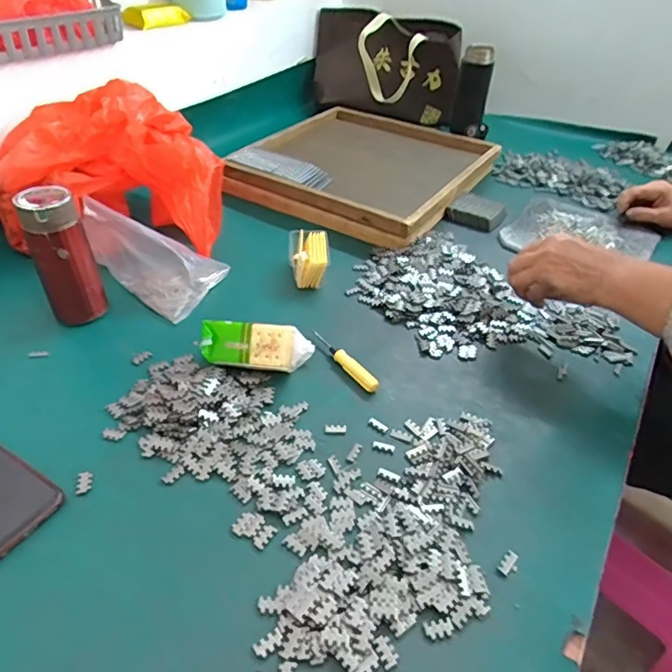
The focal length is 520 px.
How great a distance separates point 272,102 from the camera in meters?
1.235

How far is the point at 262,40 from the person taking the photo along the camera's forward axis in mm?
1111

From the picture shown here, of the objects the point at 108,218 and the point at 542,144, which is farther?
the point at 542,144

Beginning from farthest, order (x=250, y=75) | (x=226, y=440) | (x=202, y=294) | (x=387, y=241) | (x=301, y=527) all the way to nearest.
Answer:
(x=250, y=75) > (x=387, y=241) > (x=202, y=294) > (x=226, y=440) > (x=301, y=527)

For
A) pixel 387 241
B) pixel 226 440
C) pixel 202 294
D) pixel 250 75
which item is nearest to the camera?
pixel 226 440

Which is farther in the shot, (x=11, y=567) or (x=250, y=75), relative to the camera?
(x=250, y=75)

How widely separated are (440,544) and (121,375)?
1.268 feet

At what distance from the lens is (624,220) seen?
2.798 ft

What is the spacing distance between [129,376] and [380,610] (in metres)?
0.366

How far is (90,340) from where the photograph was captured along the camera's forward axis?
24.79 inches

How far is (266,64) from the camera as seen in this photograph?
1.141 m

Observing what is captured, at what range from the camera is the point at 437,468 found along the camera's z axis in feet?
1.628

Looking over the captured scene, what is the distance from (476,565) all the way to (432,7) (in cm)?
122.2

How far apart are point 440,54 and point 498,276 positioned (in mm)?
635

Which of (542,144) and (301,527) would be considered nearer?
(301,527)

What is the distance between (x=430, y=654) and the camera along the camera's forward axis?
38.2 centimetres

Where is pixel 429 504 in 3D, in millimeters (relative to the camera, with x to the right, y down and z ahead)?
(85, 153, 469)

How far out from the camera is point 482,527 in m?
0.458

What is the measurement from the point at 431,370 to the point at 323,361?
12.8 centimetres

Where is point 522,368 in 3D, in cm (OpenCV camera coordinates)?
(22.4, 3.9, 62.0)

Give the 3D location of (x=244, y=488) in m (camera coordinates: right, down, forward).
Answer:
(-0.085, 0.142, 0.479)

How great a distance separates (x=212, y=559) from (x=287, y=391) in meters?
0.197

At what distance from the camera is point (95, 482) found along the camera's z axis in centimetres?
48.2
